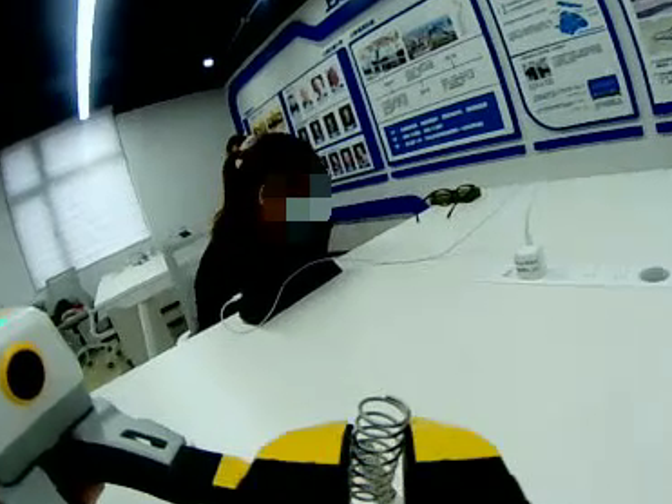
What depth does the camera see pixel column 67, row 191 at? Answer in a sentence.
It's about 3.64 metres away.
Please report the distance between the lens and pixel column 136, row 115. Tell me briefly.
Approximately 4.09 metres.
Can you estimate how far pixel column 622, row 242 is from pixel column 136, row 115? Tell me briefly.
Roughly 4.98 metres in a straight line.
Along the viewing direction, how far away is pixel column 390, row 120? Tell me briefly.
2.80 metres.
